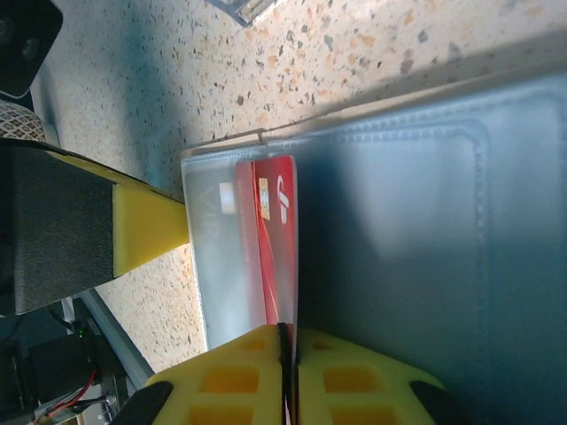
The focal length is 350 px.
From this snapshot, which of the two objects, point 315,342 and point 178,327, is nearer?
point 315,342

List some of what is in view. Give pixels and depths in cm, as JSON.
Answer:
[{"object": "red card", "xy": [275, 229], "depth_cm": 9.2}, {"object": "card holder", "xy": [400, 222], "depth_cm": 7.7}]

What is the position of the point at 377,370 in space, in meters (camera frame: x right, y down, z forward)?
(0.018, 0.030, 0.067)

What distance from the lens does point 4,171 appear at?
0.115 metres

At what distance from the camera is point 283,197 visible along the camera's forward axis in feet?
0.272

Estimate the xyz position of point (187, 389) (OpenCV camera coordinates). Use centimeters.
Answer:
(-1.7, 3.1, 6.1)

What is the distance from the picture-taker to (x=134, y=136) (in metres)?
0.207

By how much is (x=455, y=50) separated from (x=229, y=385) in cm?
7.9

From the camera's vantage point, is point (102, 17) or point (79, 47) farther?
point (79, 47)

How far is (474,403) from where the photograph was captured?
7.3 cm

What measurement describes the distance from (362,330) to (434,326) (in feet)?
0.067

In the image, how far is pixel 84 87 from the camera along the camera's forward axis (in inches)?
10.86

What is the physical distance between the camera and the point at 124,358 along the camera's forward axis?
13.15 inches

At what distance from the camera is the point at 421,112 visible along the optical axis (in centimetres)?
7.2

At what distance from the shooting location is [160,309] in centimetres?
22.4

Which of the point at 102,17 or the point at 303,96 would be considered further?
the point at 102,17

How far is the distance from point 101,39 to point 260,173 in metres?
0.198
